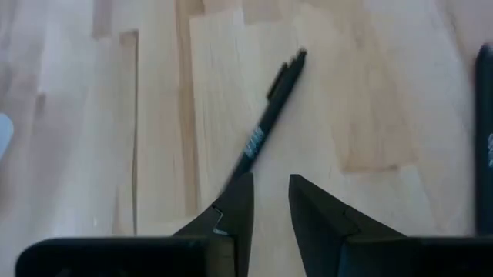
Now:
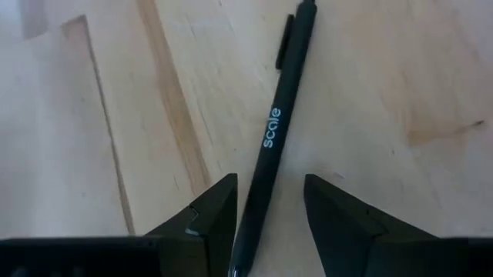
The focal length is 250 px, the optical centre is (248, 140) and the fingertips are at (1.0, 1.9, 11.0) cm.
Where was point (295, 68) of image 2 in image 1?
[279, 102]
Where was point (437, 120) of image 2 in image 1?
[367, 160]
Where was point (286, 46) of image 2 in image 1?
[276, 85]
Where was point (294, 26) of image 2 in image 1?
[286, 73]
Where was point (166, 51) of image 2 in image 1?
[189, 71]
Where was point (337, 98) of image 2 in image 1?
[302, 129]
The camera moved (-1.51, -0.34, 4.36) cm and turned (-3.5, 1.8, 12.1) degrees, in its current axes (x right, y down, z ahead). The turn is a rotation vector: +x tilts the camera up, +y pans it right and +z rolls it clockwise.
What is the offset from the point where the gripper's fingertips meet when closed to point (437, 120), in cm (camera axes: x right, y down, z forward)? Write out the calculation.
In image 1: (367, 160)
Lens distortion: small
With the camera's turn undone = (367, 160) rotated by (3.5, -1.8, -12.1) degrees = (357, 120)
Shift in x = 357 - 437 = -80 px
Pixels from centre = 357 - 248 = 109 px
Depth = (focal length * move right - pixels from centre * move ahead) / shift = (250 * (-1.51) - 109 * 4.36) / (-80) = (-377.5 - 475.24) / (-80) = -852.74 / (-80) = 10.7 cm
Right of the camera = (x - centre x) * depth / focal length = (437 - 248) * 10.7 / 250 = 8.1 cm
Down from the camera = (y - centre y) * depth / focal length = (120 - 140) * 10.7 / 250 = -0.9 cm
From the fingertips = (right, down, depth) - fingertips = (8.1, -0.9, 10.7) - (1.0, 1.9, 11.0) = (7.1, -2.8, -0.3) cm
Between the fingers? no
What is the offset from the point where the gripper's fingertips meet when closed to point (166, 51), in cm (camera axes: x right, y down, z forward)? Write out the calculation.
In image 1: (189, 71)
Lens distortion: small
With the camera's turn undone = (189, 71) rotated by (3.5, -1.8, -12.1) degrees = (164, 69)
Shift in y = 69 - 51 = 18 px
Pixels from centre = 69 - 140 = -71 px
Depth = (focal length * move down - pixels from centre * move ahead) / shift = (250 * (-0.34) - (-71) * 4.36) / 18 = (-85 - (-309.56)) / 18 = 224.56 / 18 = 12.5 cm
Right of the camera = (x - centre x) * depth / focal length = (166 - 248) * 12.5 / 250 = -4.1 cm
Down from the camera = (y - centre y) * depth / focal length = (51 - 140) * 12.5 / 250 = -4.5 cm
From the fingertips = (right, down, depth) - fingertips = (-4.1, -4.5, 12.5) - (1.0, 1.9, 11.0) = (-5.1, -6.4, 1.5) cm
Between the fingers? no
